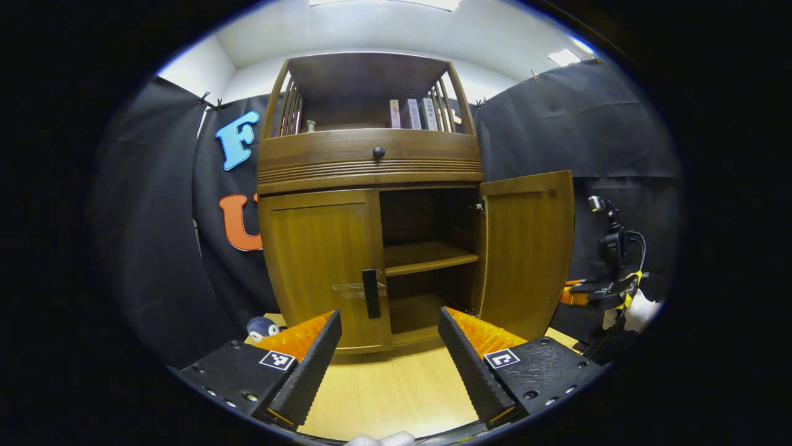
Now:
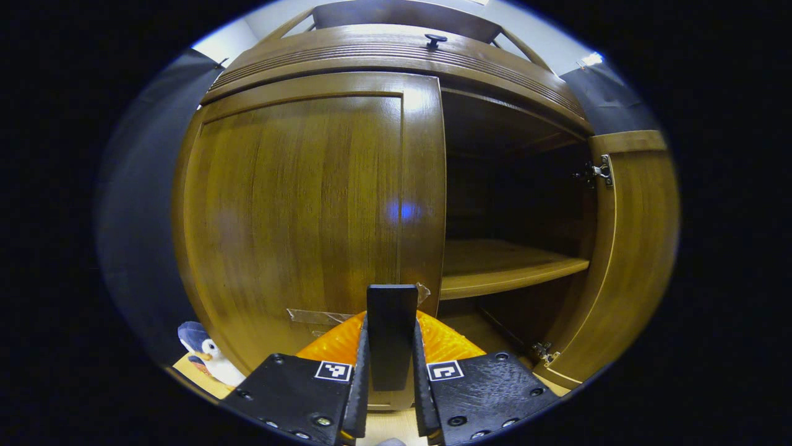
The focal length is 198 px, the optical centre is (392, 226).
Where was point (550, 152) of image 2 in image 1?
[460, 191]
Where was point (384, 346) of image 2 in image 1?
[370, 291]
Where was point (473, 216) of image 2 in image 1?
[420, 227]
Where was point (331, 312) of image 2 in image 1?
[350, 283]
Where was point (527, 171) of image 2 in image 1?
[449, 200]
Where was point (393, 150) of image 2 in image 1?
[365, 226]
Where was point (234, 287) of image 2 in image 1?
[308, 281]
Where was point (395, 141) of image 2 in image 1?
[365, 223]
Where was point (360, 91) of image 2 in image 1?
[349, 201]
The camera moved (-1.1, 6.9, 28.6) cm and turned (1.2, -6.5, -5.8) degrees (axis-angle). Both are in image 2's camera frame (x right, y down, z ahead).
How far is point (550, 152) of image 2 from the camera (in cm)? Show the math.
Same point in image 1: (460, 191)
Lens distortion: too large to triangulate
Estimated depth ≈ 24.7 cm
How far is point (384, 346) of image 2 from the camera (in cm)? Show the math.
Same point in image 1: (370, 291)
Lens distortion: too large to triangulate
Estimated depth ≈ 11.3 cm
